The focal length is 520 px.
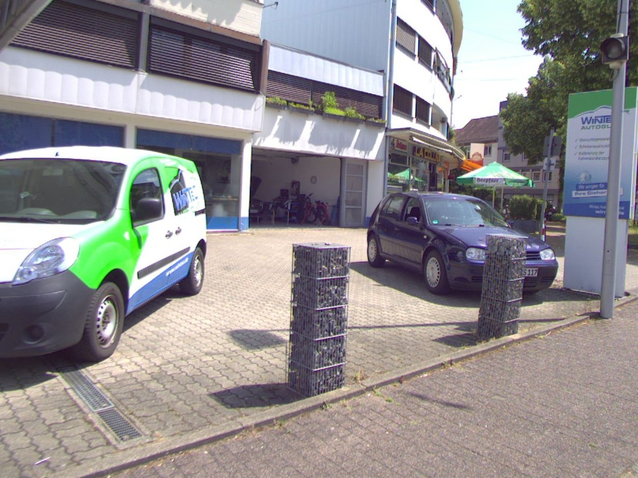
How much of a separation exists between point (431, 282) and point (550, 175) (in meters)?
2.96

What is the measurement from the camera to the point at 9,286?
11.7 feet

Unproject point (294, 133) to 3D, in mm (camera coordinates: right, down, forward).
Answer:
(-827, -3456, 17324)

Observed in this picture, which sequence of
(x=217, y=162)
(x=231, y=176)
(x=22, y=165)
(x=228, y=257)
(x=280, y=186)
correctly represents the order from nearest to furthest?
(x=22, y=165) < (x=228, y=257) < (x=231, y=176) < (x=280, y=186) < (x=217, y=162)

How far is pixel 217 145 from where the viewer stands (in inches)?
614

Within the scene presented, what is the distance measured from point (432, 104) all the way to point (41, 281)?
81.1 ft

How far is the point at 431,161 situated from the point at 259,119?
1375cm

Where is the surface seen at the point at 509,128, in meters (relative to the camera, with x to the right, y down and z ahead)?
(15.68, -8.72, 41.49)

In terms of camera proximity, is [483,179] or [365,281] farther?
[483,179]

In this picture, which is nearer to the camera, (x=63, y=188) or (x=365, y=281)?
(x=63, y=188)

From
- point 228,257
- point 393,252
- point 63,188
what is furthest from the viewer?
point 228,257

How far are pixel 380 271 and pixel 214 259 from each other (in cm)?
326

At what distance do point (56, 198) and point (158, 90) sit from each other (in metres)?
8.52

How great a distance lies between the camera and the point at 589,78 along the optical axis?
1618 cm

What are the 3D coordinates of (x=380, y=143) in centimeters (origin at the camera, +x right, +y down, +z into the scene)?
(240, -361, 1999)

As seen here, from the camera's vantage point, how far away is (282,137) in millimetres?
17015

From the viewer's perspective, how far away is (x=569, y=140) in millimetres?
8081

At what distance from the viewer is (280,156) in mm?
23272

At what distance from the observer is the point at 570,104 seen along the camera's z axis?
312 inches

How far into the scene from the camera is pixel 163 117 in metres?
13.9

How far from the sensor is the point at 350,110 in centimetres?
1873

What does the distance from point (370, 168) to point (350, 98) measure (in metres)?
3.01

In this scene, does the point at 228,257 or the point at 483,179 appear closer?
the point at 228,257
